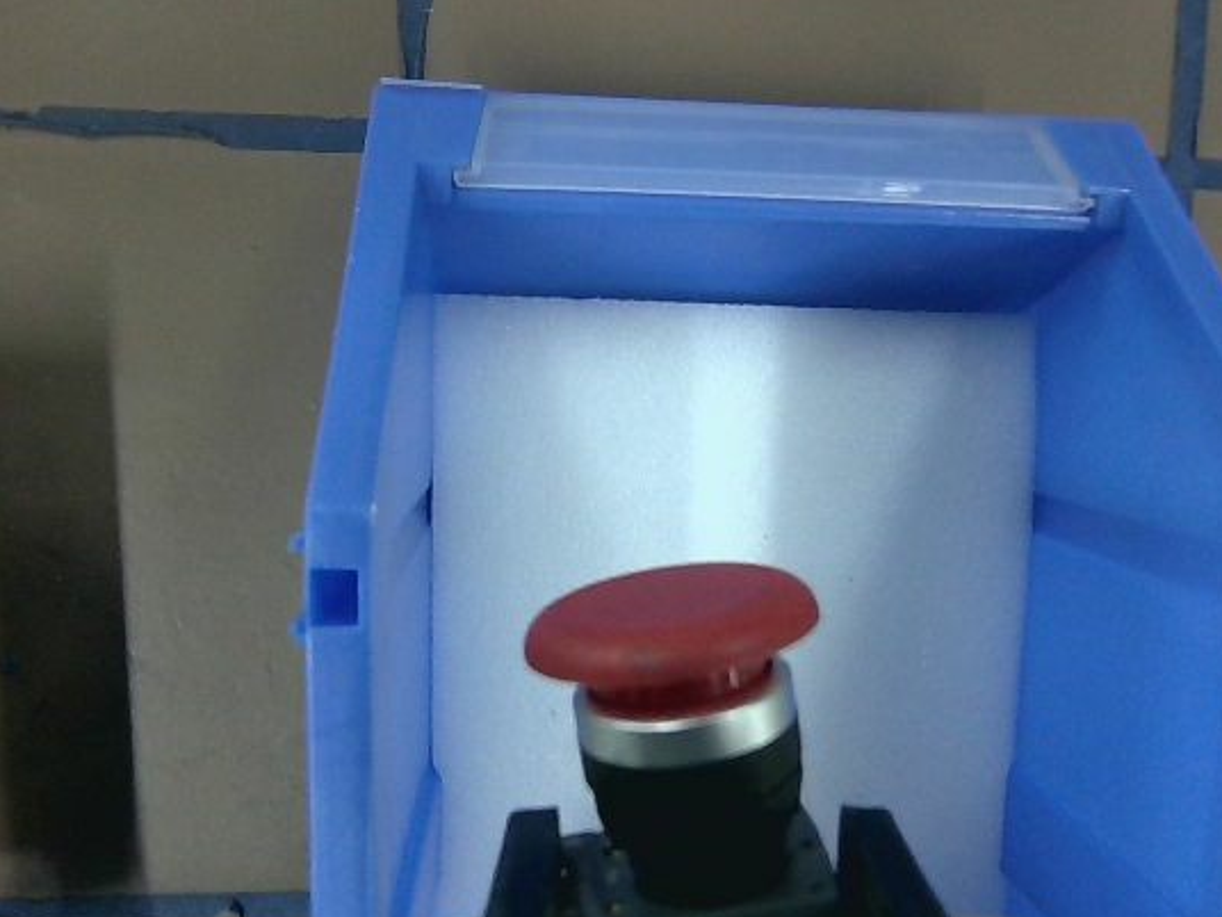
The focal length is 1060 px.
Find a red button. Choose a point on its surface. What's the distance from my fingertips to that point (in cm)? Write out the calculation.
Where the fingertips would meet: pixel (698, 872), depth ≈ 16.0 cm
Red button: pixel (669, 639), depth ≈ 14.2 cm
Ahead = object depth − fingertip depth = 14.2 − 16.0 = -1.8 cm
Right of the fingertips ≈ -0.5 cm
Down from the fingertips ≈ -3.8 cm
Straight-line distance = √(ahead² + right² + down²) = √((-1.8)² + (-0.5)² + (-3.8)²) = 4.2 cm
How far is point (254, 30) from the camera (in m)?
0.302
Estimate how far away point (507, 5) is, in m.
0.308
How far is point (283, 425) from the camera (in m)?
0.318
